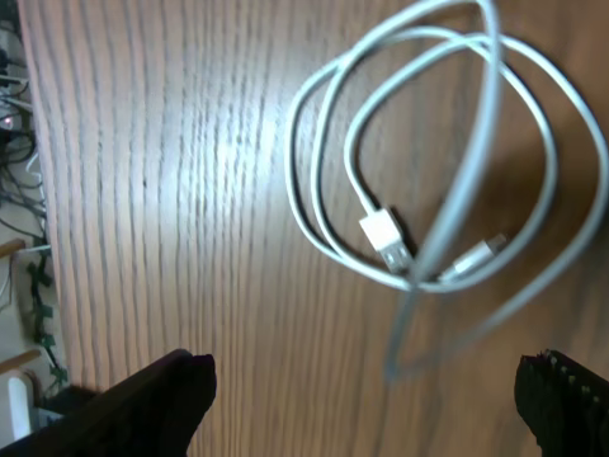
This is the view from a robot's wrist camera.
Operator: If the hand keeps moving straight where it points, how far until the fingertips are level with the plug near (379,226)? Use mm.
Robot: 85 mm
